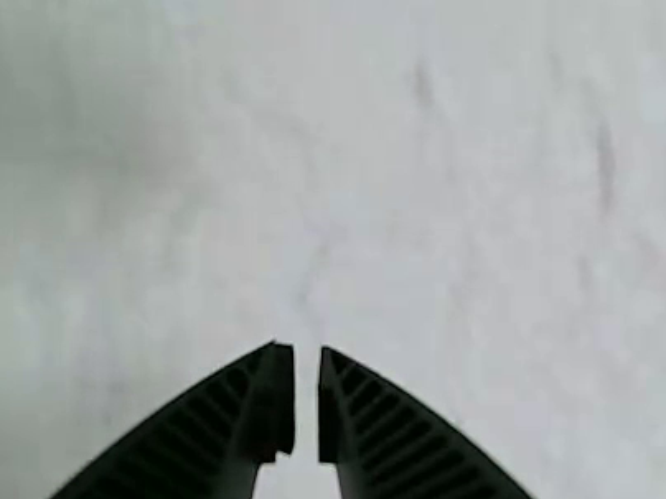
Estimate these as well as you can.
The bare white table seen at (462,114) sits 0.162 meters from the camera.
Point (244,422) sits 0.108 meters from the camera.
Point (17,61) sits 0.162 meters from the camera.
